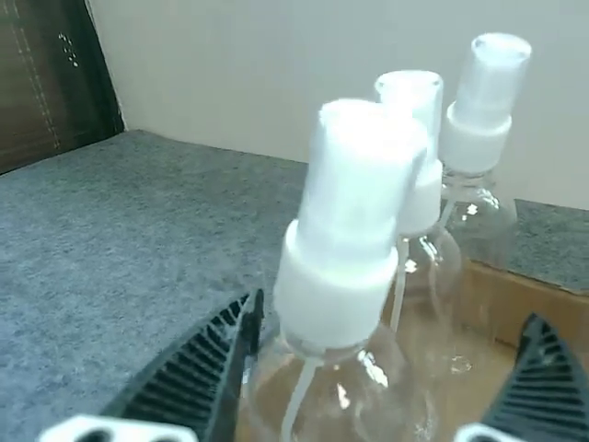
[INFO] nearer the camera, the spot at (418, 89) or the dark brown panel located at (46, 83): spot at (418, 89)
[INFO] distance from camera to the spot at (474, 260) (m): 0.173
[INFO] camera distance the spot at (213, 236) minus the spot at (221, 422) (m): 0.252
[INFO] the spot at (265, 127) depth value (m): 0.472
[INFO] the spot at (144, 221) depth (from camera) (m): 0.372
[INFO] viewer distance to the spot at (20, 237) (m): 0.367
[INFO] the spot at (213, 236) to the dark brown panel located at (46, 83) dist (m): 0.398
